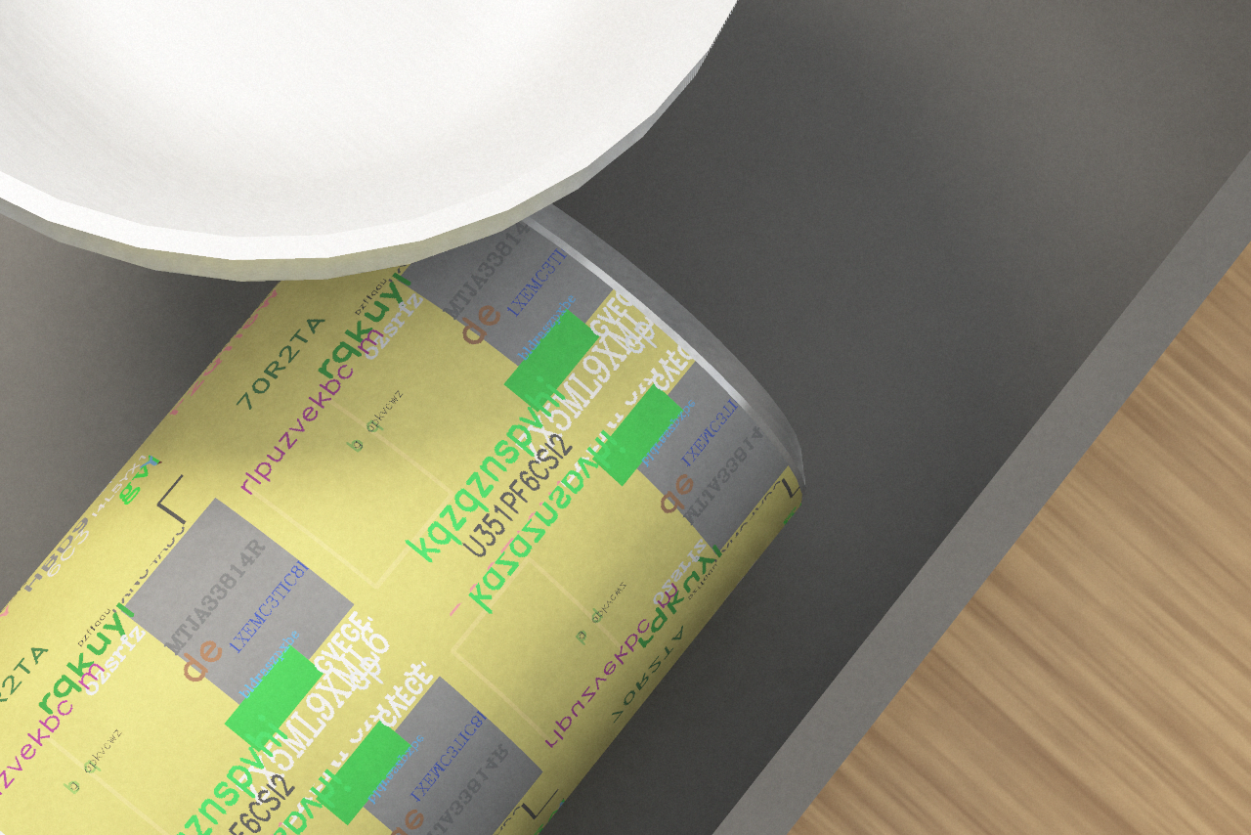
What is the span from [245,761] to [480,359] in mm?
58

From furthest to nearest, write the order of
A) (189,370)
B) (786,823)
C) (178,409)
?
(189,370) > (178,409) > (786,823)

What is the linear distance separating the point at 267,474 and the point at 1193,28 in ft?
0.563

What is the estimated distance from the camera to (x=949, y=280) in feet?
1.658

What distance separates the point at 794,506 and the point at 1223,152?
101 millimetres

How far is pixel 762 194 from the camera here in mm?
507

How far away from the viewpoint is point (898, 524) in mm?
498

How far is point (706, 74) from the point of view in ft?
1.676

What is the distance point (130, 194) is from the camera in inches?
16.98

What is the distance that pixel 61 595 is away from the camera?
43.1 cm

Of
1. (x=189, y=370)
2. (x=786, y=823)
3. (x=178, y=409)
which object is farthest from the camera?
(x=189, y=370)

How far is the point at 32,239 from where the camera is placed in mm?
504

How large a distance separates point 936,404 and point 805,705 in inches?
1.93

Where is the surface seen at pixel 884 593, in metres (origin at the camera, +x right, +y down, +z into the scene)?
(0.038, 0.026, 0.496)

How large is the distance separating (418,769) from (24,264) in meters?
0.122

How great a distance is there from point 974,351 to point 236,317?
4.32 inches

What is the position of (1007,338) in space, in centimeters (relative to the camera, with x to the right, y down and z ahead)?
(5.7, -1.2, 50.4)

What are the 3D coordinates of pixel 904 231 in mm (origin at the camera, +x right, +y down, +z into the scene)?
(42, -28, 507)

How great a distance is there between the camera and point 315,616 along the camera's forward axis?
0.419m

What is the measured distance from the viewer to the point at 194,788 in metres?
0.414

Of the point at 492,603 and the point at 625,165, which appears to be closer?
the point at 492,603
